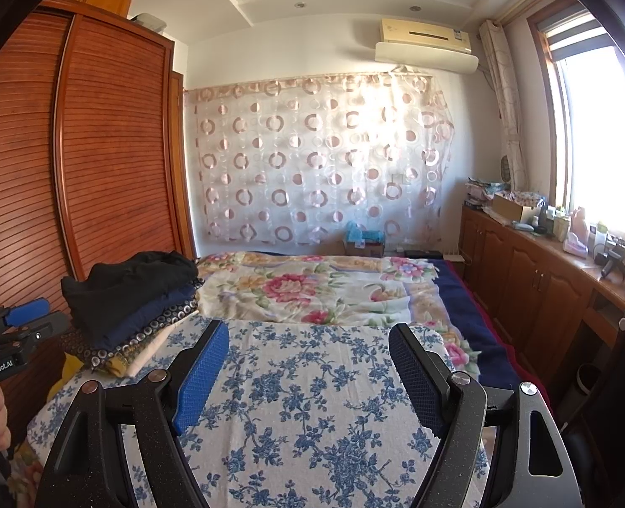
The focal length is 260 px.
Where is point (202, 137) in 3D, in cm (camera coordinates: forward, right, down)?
(201.3, -98.6, -105.0)

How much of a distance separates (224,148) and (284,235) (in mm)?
950

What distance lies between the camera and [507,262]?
4.216ft

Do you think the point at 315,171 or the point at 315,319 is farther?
the point at 315,171

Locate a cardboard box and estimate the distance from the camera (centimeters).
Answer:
(368, 247), 194.2 centimeters

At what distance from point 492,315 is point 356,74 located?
6.894 ft

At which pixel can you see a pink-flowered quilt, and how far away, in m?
(307,288), 1.218 m

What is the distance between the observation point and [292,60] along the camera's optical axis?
5.656 ft

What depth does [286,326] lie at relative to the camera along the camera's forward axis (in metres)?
0.494

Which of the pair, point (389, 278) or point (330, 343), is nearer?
point (330, 343)

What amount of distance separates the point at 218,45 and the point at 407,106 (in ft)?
5.930

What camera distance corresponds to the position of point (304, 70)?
174.8 centimetres

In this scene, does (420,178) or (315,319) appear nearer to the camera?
(315,319)

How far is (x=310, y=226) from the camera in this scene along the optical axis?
219.2cm

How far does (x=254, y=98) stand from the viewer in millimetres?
1858

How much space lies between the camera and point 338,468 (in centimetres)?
23.2

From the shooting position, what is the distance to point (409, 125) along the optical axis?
178.3 centimetres

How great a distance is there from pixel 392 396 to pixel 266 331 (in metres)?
0.264

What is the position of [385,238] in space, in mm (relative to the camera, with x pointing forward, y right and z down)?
(2098, 609, -130)
